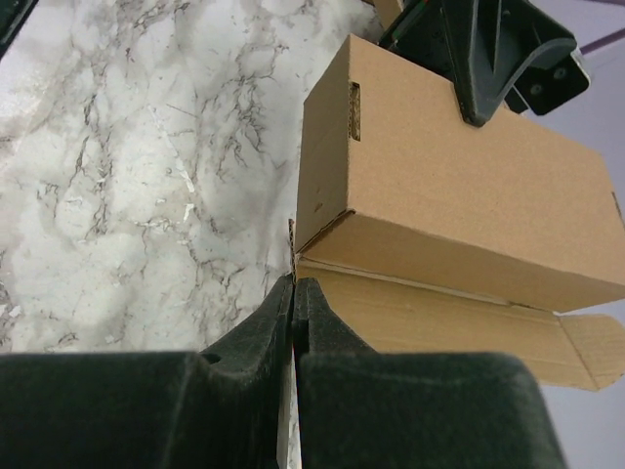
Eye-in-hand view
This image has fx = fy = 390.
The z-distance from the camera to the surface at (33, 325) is 0.286m.
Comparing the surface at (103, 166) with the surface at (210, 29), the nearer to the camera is the surface at (103, 166).
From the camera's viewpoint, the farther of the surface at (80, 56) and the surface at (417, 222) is the surface at (80, 56).
